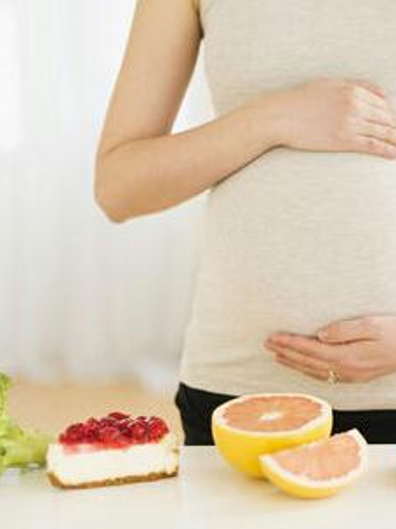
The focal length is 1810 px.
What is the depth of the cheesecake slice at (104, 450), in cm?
158.9
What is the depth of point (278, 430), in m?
1.60
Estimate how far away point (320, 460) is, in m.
1.55
